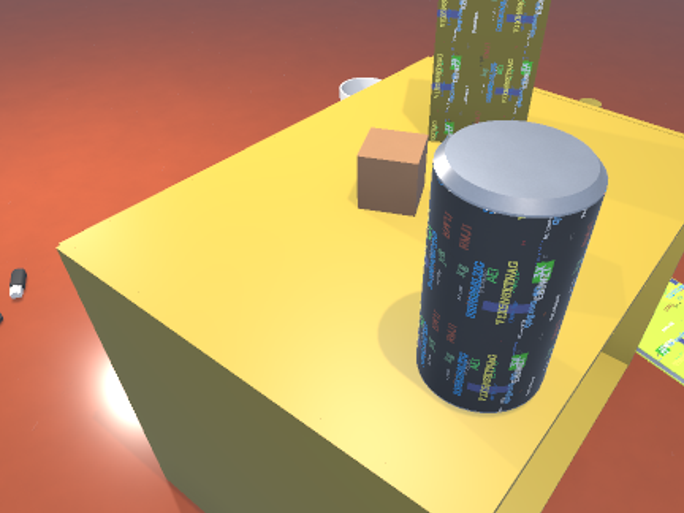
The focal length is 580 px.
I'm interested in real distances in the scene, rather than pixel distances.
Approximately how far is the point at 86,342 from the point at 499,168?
616 mm

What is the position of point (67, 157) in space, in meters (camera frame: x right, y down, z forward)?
(-0.453, -0.162, 1.027)

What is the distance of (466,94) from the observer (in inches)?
17.55

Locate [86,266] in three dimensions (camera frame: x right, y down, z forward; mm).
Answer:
(-152, 7, 363)

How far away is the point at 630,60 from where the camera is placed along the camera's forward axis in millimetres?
1341

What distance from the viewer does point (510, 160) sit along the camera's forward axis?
0.695 ft

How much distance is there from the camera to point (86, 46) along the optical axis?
1412 mm

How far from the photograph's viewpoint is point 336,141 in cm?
47.8

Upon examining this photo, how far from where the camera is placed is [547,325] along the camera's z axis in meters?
0.23

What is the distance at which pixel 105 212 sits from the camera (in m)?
0.90

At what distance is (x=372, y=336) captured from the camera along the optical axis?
1.019 feet

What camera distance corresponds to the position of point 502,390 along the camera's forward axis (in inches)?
9.93

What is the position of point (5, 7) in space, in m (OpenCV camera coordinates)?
(-0.851, -0.631, 1.623)

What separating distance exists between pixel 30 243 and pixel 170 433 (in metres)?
0.52
